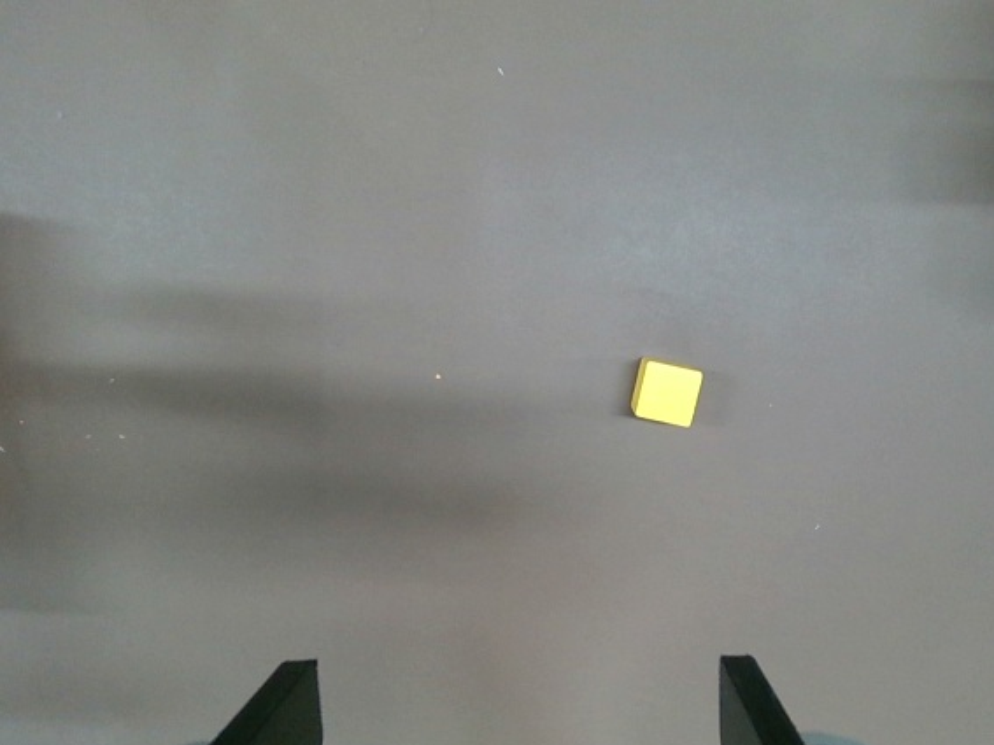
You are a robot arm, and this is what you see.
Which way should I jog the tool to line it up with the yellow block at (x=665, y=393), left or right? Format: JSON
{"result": "right"}
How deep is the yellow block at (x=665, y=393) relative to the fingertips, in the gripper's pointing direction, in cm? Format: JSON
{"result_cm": 43.2}
